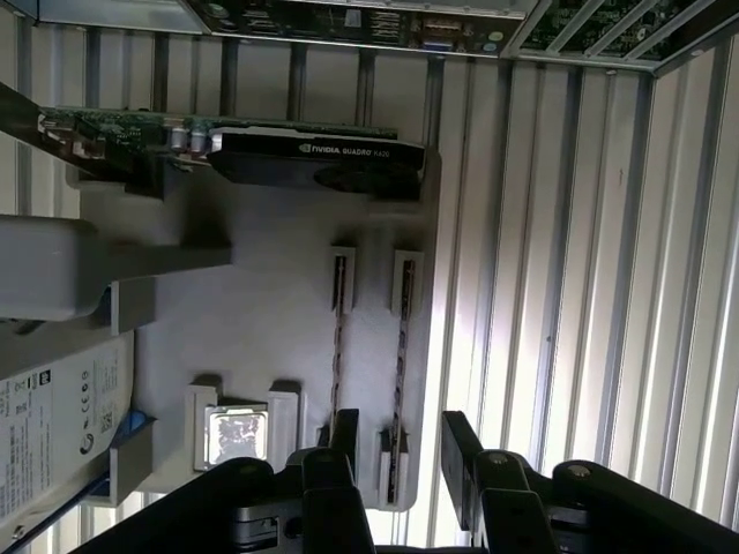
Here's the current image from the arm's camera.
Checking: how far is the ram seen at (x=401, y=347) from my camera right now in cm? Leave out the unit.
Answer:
26.1
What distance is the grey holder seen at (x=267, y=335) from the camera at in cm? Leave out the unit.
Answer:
26.3
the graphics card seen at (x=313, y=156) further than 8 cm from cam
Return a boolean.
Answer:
true
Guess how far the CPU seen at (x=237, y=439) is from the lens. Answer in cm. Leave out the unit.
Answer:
26.1
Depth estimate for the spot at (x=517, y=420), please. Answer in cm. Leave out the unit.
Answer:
27.2
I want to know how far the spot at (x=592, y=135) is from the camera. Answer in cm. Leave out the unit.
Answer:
25.6
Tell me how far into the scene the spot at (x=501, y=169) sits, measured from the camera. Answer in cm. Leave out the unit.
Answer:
25.8
